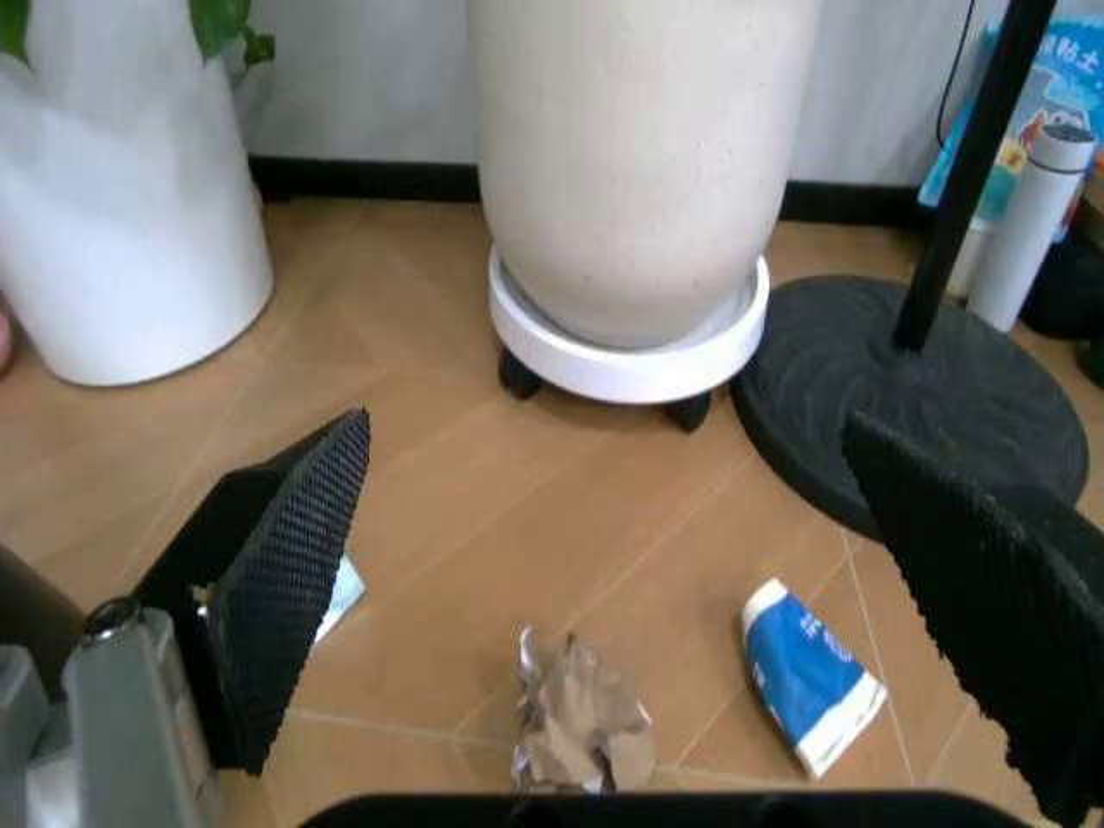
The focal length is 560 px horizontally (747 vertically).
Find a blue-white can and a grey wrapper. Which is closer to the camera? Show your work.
Blue-white can: pixel (809, 664), depth ~ 48.4 cm
Grey wrapper: pixel (578, 725), depth ~ 43.4 cm
Depths: 43.4 < 48.4
Answer: grey wrapper
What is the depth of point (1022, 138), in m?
0.839
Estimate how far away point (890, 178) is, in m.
1.033
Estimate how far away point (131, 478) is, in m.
0.700
